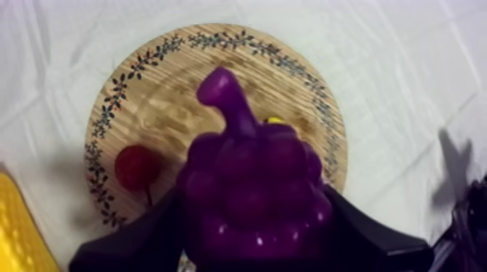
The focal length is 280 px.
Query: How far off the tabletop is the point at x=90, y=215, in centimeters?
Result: 0.0cm.
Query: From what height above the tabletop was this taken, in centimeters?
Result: 33.1cm.
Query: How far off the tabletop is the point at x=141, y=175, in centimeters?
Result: 4.2cm.
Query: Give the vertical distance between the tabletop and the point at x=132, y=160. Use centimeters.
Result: 4.4cm.
